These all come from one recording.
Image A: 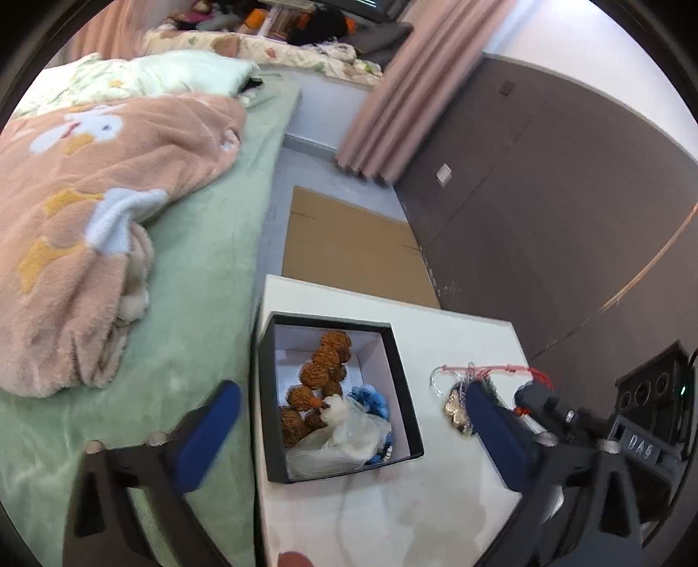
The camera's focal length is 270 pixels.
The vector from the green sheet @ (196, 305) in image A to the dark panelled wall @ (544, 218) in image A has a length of 0.984 m.
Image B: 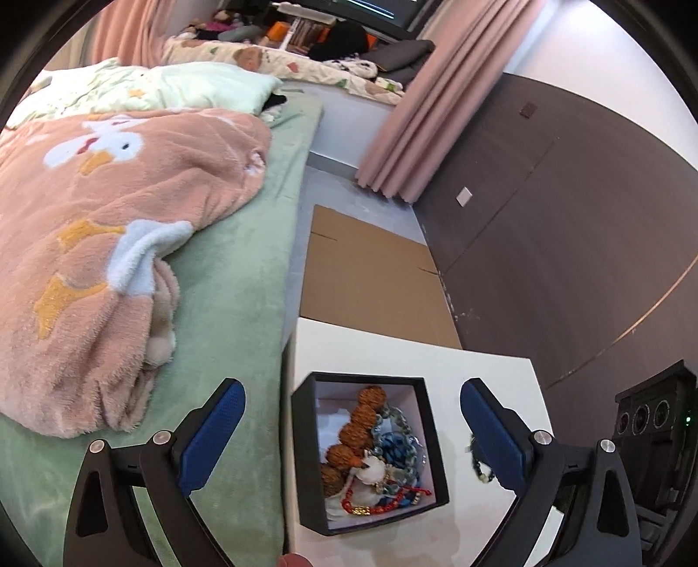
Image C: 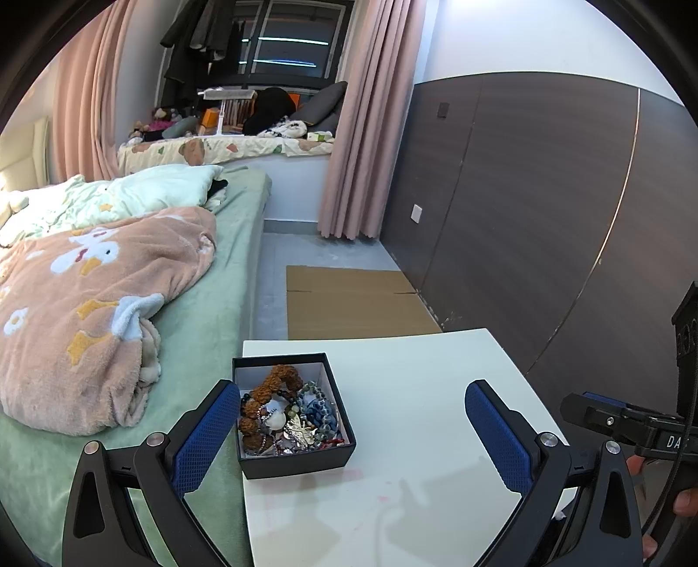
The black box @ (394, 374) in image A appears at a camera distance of 0.214 m.
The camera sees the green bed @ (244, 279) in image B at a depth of 0.281 m.
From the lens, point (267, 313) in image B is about 0.271 m away.
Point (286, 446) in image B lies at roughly 0.205 m from the camera.
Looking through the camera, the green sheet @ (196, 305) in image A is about 0.222 m away.
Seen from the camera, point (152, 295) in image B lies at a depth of 0.175 m.
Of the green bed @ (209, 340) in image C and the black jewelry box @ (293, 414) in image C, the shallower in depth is the black jewelry box.
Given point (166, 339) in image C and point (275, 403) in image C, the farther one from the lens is point (166, 339) in image C.
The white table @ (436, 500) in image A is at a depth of 0.204 m.
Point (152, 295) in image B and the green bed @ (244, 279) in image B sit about 0.116 m from each other.
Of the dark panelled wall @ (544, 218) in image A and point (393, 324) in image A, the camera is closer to point (393, 324) in image A.
